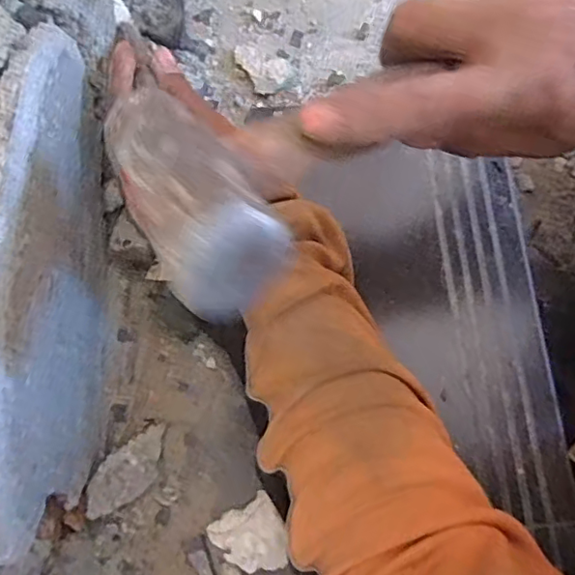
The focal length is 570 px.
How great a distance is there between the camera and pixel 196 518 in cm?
35.7

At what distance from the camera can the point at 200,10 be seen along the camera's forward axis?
1.465 feet

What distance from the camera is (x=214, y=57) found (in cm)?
43.8

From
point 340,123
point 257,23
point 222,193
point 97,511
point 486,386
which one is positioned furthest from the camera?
point 257,23

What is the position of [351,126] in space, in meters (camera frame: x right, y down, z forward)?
(0.022, -0.056, 0.194)

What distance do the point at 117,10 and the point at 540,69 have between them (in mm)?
348

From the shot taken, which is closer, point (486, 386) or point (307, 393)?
point (307, 393)

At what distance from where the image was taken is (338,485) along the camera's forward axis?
11.56 inches

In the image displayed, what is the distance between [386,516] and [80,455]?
0.168m

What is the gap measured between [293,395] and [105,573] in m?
0.156

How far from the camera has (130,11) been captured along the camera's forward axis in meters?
0.430

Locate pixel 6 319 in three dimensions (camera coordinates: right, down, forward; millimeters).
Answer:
(-111, 12, 223)

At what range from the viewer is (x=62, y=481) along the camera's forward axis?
295mm

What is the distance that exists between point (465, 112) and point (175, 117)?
0.345 ft

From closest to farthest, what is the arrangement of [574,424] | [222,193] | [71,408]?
1. [222,193]
2. [71,408]
3. [574,424]

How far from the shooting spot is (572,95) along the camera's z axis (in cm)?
19.5

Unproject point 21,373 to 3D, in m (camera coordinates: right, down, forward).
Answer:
(-0.112, 0.036, 0.241)

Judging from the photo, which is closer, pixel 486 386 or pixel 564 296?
pixel 486 386

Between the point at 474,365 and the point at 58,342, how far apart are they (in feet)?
0.851

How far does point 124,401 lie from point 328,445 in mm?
145

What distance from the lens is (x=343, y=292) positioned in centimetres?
33.7

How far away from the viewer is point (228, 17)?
1.463 ft

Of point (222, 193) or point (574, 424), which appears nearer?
point (222, 193)
